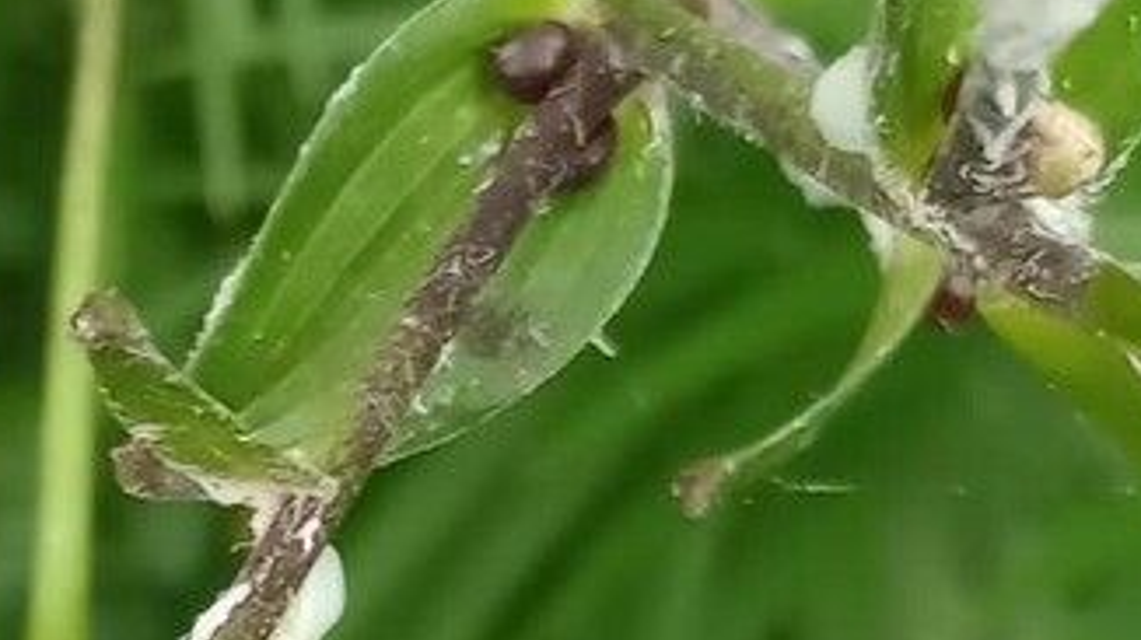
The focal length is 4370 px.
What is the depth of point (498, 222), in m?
0.24
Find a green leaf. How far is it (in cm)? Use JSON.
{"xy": [407, 222], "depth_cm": 24.5}
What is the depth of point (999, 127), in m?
0.22
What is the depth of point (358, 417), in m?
0.23
